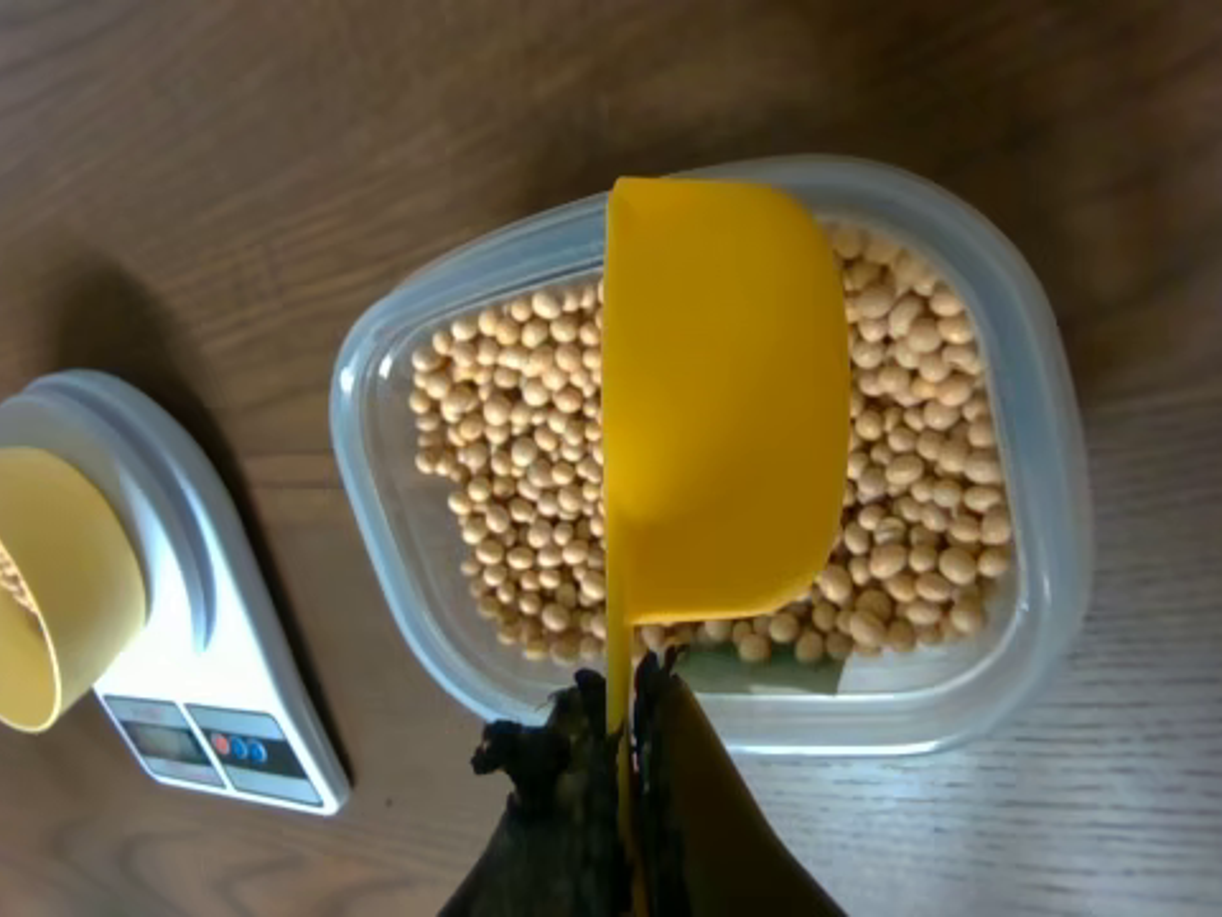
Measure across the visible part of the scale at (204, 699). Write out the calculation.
Actual size ≈ 22.0 cm
Edge pixels: (60, 372), (258, 803)
Size in pixels = √((258 - 60)² + (803 - 372)²) = 474 px
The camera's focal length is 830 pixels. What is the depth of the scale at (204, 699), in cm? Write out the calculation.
Depth = focal length · actual size / size in pixels = 830 · 22.0 / 474 = 38.5 cm
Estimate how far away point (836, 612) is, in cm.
18.3
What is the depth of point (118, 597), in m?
0.32
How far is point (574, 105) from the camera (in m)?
0.23
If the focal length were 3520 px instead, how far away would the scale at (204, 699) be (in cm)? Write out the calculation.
Depth = focal length · actual size / size in pixels = 3520 · 22.0 / 474 = 163.4 cm
